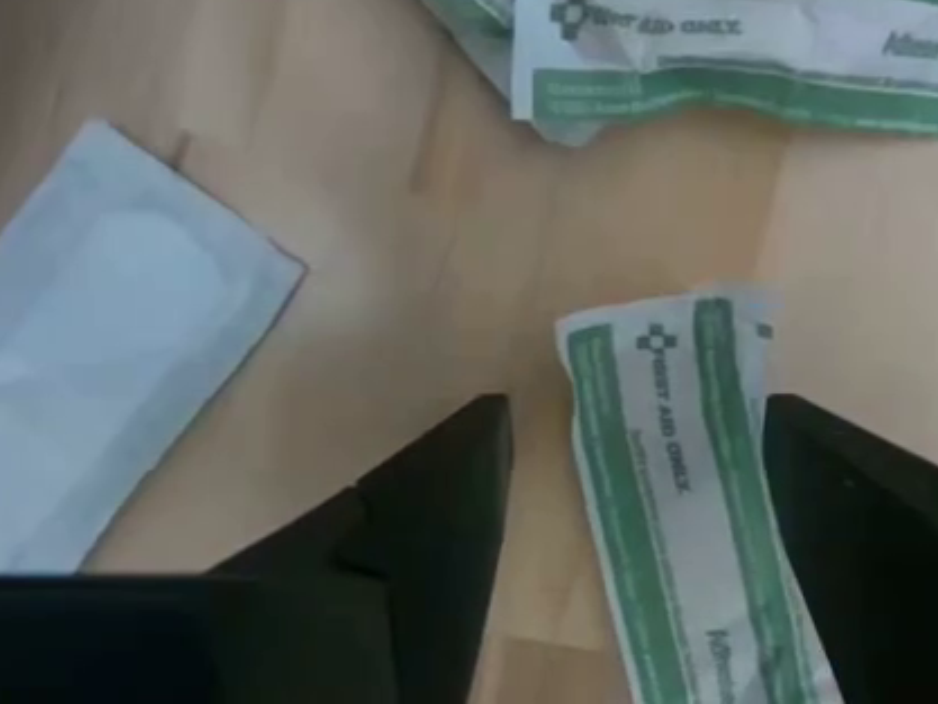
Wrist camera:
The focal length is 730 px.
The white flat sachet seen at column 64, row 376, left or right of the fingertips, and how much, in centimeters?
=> 7.8 centimeters left.
